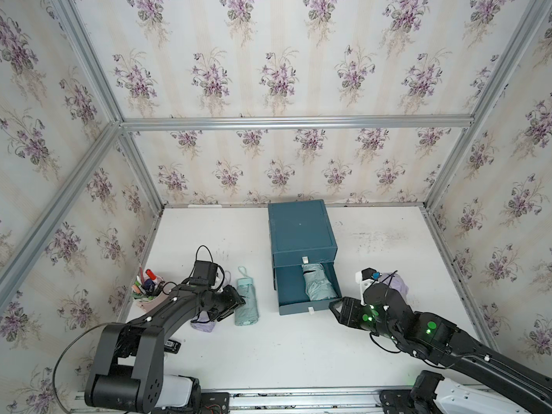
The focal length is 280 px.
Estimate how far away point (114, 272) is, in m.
0.972
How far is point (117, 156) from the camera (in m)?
0.988
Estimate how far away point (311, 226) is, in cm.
86.5
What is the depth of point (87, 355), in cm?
82.6
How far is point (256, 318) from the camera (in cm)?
88.9
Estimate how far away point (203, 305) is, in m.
0.676
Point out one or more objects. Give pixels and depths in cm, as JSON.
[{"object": "cup of coloured pens", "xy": [145, 282], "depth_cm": 87.8}, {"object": "aluminium base rail", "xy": [317, 407], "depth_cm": 76.1}]
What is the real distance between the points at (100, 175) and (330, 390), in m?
0.940
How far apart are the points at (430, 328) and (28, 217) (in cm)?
88.9
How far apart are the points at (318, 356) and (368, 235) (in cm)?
51.5
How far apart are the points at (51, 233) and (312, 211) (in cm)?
67.6
